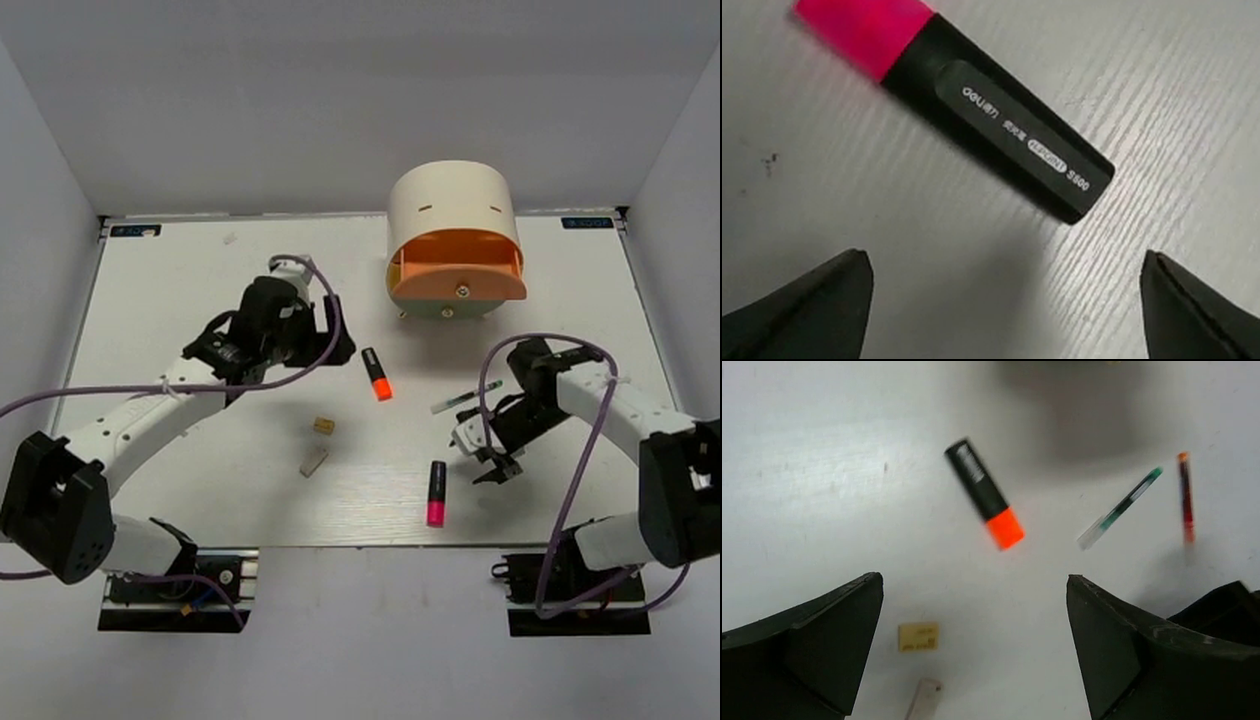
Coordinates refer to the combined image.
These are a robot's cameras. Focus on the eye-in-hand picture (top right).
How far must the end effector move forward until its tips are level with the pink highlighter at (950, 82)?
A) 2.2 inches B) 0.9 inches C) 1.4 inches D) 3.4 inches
A
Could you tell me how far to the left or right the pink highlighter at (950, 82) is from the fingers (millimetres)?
left: 17 millimetres
